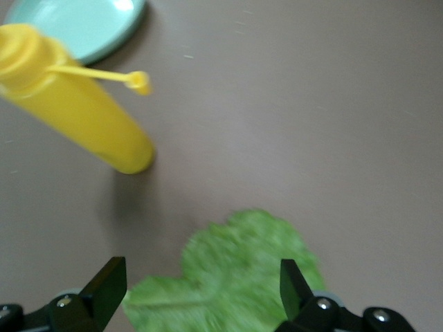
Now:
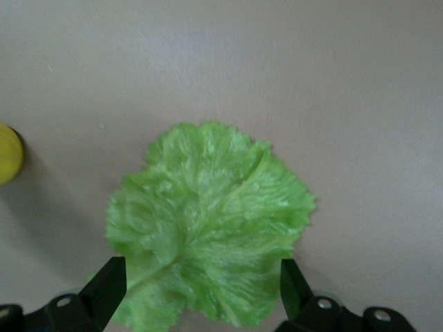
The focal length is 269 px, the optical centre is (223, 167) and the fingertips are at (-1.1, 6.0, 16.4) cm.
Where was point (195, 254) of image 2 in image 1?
[224, 306]
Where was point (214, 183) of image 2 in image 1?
[267, 264]
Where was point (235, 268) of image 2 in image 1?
out of view
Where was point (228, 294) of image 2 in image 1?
out of view
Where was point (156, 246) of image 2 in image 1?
[205, 282]
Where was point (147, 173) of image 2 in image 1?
[222, 229]
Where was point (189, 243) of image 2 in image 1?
[222, 294]
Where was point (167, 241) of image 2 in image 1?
[214, 284]
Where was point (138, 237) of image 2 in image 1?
[199, 268]
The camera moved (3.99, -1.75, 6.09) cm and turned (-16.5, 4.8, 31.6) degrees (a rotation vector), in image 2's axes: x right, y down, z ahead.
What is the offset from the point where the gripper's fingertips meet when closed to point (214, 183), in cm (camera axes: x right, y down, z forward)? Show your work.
In image 1: (267, 264)
Lens distortion: small
Corrected for the turn = (267, 264) rotated by (16.5, -4.8, -31.6) degrees = (265, 157)
Shift in x = 265 − 214 = 51 px
Pixels from centre = 265 − 223 = 42 px
Depth = (focal length × move right − pixels from centre × move ahead) / shift = (269 × 3.99 − 42 × 6.09) / 51 = (1073.31 − 255.78) / 51 = 817.53 / 51 = 16.0 cm
Right of the camera = (x − centre x) × depth / focal length = (214 − 223) × 16.0 / 269 = -0.5 cm
Down from the camera = (y − centre y) × depth / focal length = (183 − 167) × 16.0 / 269 = 1.0 cm
Offset = (right, down, depth) − fingertips = (-0.5, 1.0, 16.0) − (-1.1, 6.0, 16.4) = (0.6, -5.0, -0.4) cm
Between the fingers? no
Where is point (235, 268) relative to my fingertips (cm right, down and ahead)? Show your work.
In image 1: out of view, so can't triangulate
Depth by eye ≈ 15.2 cm
Right of the camera = (x − centre x) × depth / focal length = (235 − 223) × 15.2 / 269 = 0.7 cm
Down from the camera = (y − centre y) × depth / focal length = (268 − 167) × 15.2 / 269 = 5.7 cm
Offset = (right, down, depth) − fingertips = (0.7, 5.7, 15.2) − (-1.1, 6.0, 16.4) = (1.8, -0.3, -1.2) cm
Between the fingers? yes
